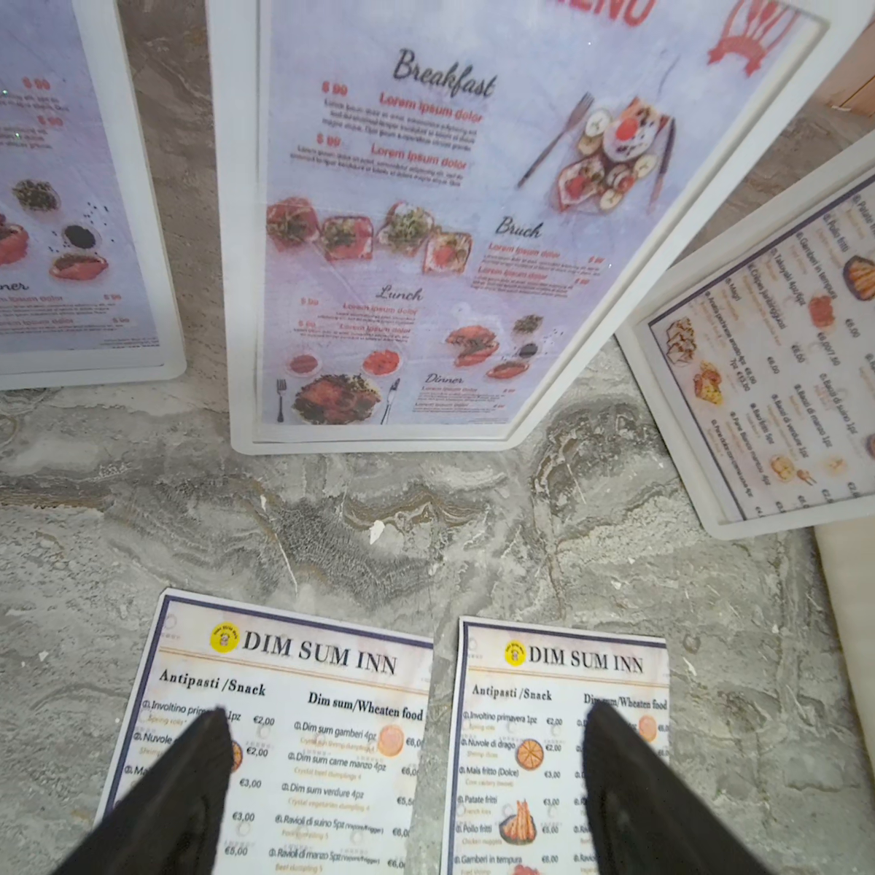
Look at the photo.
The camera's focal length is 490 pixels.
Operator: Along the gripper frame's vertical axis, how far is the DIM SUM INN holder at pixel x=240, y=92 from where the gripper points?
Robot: Up by 10.6 cm.
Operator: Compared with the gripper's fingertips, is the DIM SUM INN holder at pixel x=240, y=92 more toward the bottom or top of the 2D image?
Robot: Top.
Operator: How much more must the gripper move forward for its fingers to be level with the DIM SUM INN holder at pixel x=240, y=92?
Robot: About 8.0 cm.
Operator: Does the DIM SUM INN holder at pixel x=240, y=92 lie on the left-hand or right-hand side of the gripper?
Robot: Left.
